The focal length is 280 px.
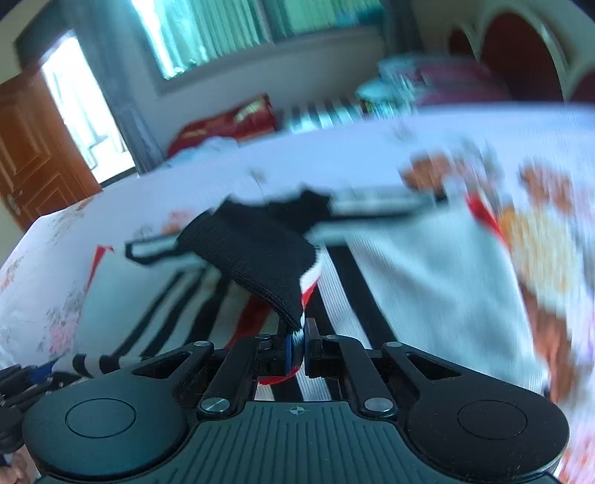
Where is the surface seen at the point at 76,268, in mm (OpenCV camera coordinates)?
(-381, 19, 360)

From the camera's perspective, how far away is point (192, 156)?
84.5cm

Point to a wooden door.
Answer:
(34, 149)

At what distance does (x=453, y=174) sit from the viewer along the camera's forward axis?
287 mm

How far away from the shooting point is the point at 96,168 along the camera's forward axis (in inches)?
119.14

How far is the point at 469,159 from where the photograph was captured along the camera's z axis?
0.300 metres

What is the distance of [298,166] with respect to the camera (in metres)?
0.377

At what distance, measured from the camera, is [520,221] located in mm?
213

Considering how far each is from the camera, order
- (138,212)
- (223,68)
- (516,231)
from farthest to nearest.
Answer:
1. (223,68)
2. (138,212)
3. (516,231)

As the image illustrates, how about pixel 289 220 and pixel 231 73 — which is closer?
pixel 289 220

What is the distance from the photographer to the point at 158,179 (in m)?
0.500

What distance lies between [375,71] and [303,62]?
18.39 inches

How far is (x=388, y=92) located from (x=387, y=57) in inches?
30.63

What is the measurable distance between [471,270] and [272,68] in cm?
177.4

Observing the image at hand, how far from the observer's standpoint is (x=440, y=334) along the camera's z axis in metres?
0.160

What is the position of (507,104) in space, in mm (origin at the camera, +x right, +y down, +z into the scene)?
(740, -543, 648)

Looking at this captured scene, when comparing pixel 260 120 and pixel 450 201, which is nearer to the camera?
pixel 450 201

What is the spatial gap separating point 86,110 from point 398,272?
15.012ft
